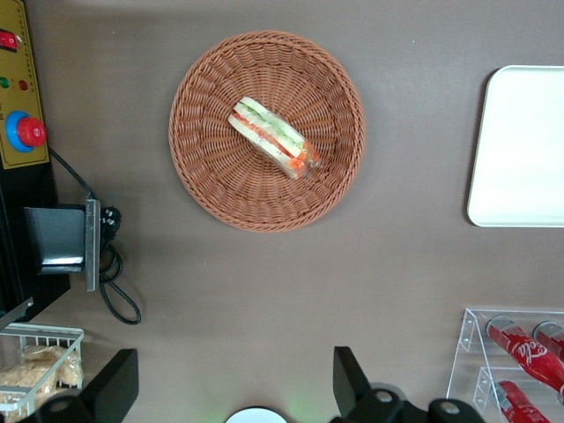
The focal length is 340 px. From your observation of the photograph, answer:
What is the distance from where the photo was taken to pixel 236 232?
1.985ft

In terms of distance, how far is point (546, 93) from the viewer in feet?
1.812

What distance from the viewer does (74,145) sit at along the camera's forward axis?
0.561 m

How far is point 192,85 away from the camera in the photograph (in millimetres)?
497

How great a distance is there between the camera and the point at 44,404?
0.320 feet

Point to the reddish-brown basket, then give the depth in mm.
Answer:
(220, 189), 569 mm

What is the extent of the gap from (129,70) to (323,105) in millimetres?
311

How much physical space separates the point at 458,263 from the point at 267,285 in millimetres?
355

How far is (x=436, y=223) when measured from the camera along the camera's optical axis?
0.608 meters

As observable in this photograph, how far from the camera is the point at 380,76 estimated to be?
542 millimetres

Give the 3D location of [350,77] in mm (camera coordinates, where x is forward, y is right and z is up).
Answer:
(541, 105, 219)

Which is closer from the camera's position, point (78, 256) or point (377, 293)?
point (78, 256)

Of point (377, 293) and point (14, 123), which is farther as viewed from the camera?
point (377, 293)

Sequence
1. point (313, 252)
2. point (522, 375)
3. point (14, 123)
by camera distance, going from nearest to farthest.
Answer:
point (14, 123), point (313, 252), point (522, 375)

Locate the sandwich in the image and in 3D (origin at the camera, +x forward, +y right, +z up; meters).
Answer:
[270, 138], at (0.466, -0.020, 0.105)

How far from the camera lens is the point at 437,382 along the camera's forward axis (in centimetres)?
69.6

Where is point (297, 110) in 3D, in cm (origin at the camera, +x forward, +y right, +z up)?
(53.9, 2.1, 16.6)

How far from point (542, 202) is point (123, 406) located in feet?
2.312

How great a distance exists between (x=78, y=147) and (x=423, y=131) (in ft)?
1.874
